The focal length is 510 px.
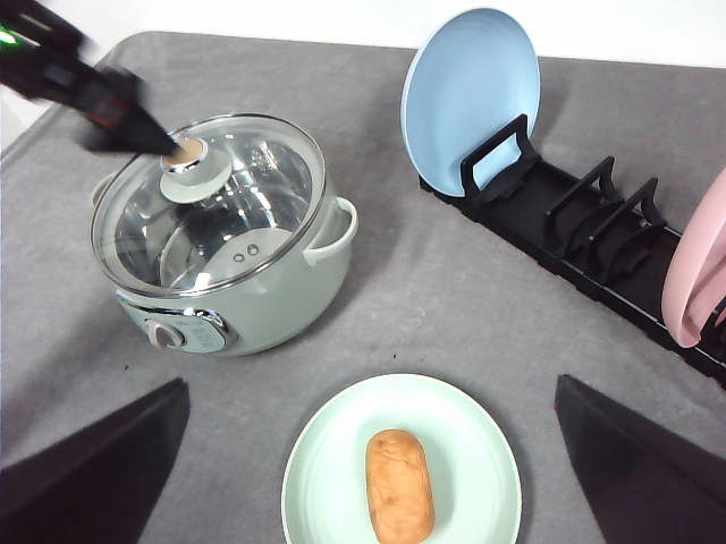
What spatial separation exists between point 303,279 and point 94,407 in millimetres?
276

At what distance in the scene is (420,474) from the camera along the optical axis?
0.407 meters

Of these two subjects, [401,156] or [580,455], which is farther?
[401,156]

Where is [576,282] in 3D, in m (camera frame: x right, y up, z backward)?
(0.210, -0.013, -0.529)

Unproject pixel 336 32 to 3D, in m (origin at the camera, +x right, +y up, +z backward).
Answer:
(-0.062, 0.405, -0.875)

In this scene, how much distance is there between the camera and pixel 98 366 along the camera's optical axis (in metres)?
0.579

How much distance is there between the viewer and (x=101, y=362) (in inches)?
22.90

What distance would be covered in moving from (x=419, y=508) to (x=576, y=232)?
32.5cm

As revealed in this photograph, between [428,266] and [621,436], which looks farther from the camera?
[428,266]

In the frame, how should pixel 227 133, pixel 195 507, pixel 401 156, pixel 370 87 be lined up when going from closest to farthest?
pixel 195 507, pixel 227 133, pixel 401 156, pixel 370 87

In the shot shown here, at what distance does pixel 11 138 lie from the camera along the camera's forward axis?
876 millimetres

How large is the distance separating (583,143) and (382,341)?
0.364m

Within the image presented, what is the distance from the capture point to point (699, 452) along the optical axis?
0.282 ft

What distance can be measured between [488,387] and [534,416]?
48 mm

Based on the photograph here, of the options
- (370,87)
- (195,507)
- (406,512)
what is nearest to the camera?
(406,512)

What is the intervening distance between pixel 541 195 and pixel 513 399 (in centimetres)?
25.0

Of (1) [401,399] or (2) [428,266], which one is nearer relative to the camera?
(1) [401,399]

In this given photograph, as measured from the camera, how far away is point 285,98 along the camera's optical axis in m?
0.814

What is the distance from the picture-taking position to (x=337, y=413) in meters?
0.482

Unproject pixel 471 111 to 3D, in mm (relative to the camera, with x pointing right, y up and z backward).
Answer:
(114, 184, -594)

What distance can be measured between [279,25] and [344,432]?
736mm

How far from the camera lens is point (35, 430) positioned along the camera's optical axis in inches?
21.46

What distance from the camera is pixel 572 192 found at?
51.5 cm
